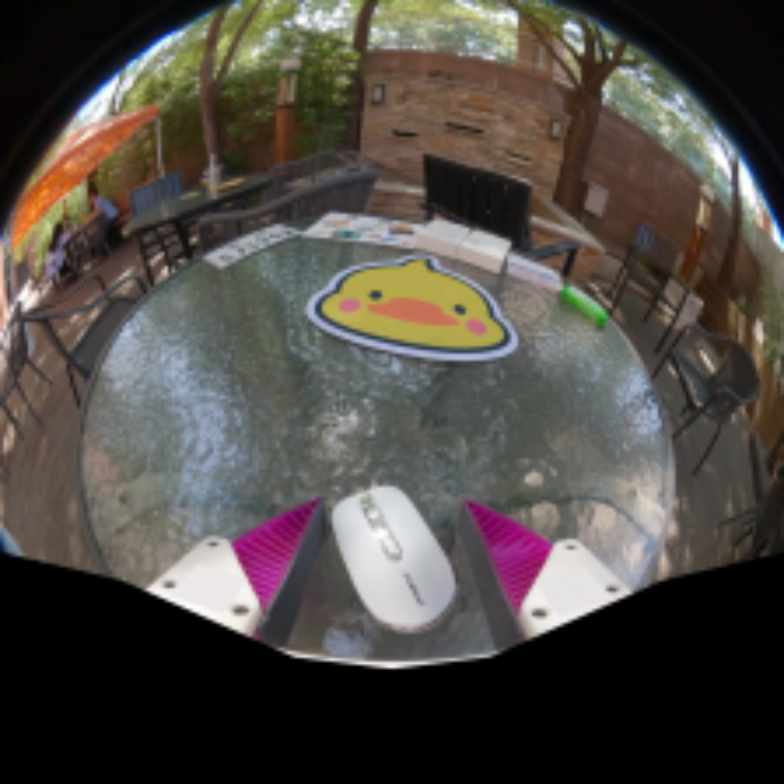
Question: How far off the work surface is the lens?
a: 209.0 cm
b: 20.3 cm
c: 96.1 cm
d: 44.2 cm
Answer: b

